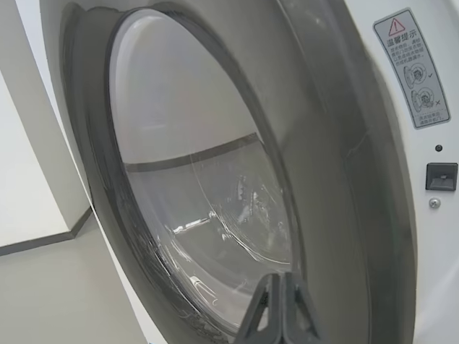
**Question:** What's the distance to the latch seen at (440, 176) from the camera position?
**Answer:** 0.259 meters

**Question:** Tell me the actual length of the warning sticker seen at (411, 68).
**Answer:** 0.079 meters

